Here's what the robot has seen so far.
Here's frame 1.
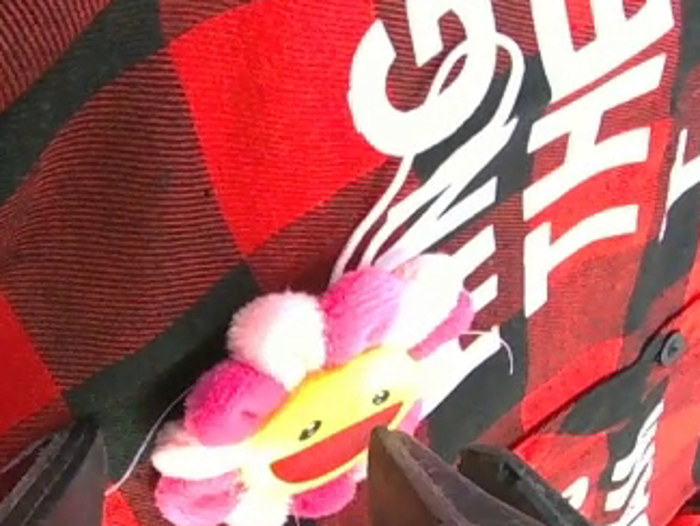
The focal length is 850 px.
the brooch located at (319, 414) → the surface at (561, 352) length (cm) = 11.5
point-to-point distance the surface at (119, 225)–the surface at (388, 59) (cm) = 5.4
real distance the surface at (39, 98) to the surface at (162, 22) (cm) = 2.2
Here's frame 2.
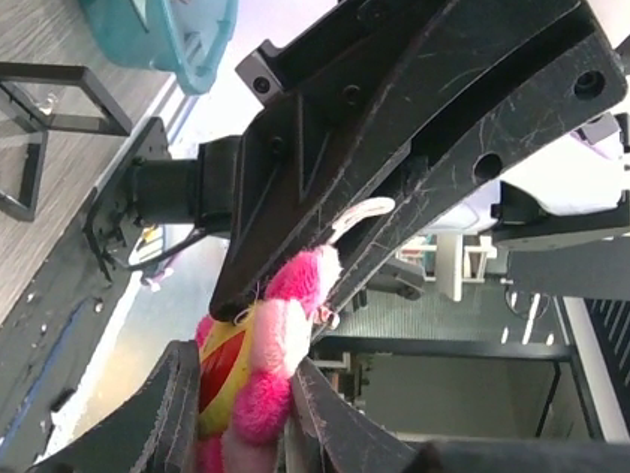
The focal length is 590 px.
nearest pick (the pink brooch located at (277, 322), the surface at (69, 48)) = pink brooch located at (277, 322)
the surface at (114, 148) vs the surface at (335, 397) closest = surface at (335, 397)
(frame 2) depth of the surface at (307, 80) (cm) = 19.4
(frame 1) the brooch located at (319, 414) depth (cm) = 15.2
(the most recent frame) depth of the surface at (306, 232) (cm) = 15.1
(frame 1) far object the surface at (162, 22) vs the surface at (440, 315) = surface at (440, 315)
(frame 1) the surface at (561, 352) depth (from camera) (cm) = 24.7
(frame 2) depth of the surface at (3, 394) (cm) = 36.2
